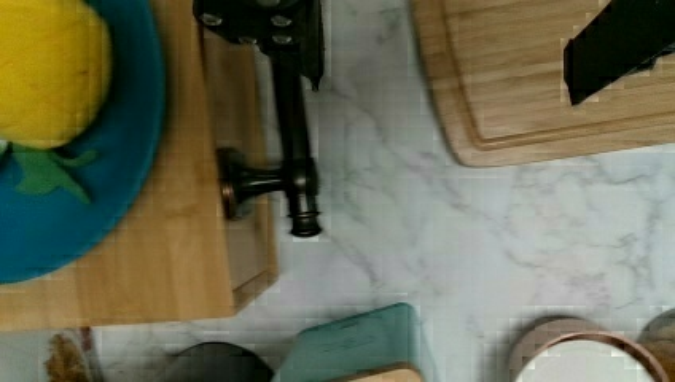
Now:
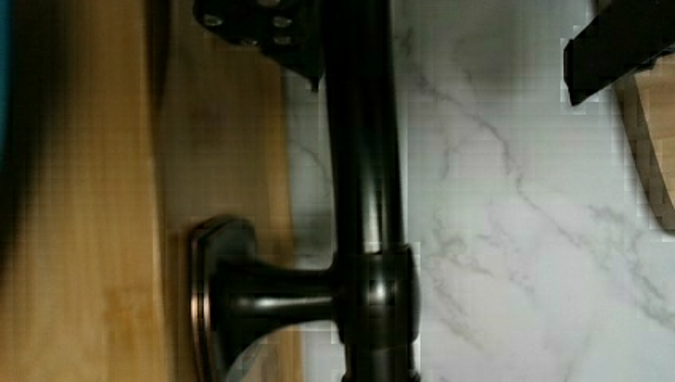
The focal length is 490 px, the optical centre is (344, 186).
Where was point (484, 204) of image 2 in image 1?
[367, 152]
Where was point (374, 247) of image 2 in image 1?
[298, 158]
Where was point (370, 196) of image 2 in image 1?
[295, 136]
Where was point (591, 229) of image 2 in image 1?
[421, 163]
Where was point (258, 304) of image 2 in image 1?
[250, 184]
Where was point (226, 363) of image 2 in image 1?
[236, 204]
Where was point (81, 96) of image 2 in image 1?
[184, 93]
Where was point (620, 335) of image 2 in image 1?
[438, 217]
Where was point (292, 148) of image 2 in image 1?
[264, 125]
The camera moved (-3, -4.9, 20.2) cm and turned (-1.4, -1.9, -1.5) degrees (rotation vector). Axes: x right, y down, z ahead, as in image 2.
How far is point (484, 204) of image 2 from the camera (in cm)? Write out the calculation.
Match in image 1: (367, 152)
Lens distortion: small
Corrected for the turn = (367, 152) rotated by (1.4, 1.9, 1.5) degrees = (384, 141)
Shift in x = 384 - 484 = -100 px
Pixels from centre = 384 - 344 = 40 px
Depth = (focal length * move right - pixels from centre * move ahead) / shift = (490 * (-3) - 40 * 20.2) / (-100) = (-1470 - 808) / (-100) = -2278 / (-100) = 22.8 cm
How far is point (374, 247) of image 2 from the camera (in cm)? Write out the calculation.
Match in image 1: (298, 158)
Lens distortion: small
Corrected for the turn = (298, 158) rotated by (1.4, 1.9, 1.5) degrees = (315, 145)
Shift in y = 145 - 247 = -102 px
Pixels from centre = 145 - 186 = -41 px
Depth = (focal length * move down - pixels from centre * move ahead) / shift = (490 * (-4.9) - (-41) * 20.2) / (-102) = (-2401 - (-828.2)) / (-102) = -1572.8 / (-102) = 15.4 cm
